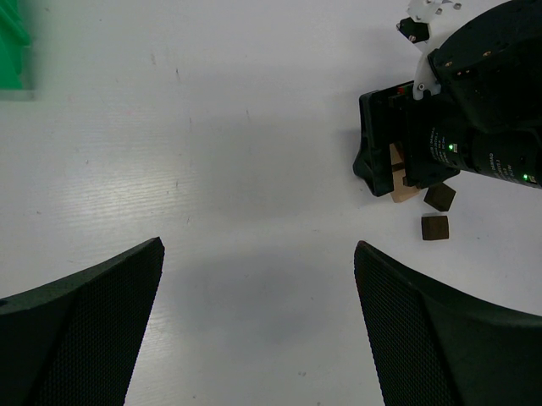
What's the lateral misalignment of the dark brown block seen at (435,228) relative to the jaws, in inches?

Roughly 8.3 in to the right.

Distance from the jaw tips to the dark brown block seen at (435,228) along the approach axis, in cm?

Estimated 16.1 cm.

